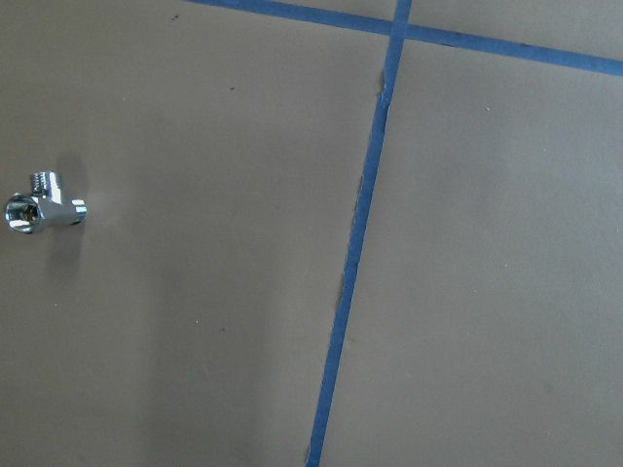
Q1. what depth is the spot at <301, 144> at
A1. around 32.5 cm

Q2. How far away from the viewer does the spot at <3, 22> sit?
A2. around 32.9 cm

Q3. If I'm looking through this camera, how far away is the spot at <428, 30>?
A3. around 31.5 cm

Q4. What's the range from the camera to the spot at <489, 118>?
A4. around 31.7 cm

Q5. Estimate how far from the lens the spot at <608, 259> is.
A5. around 32.0 cm

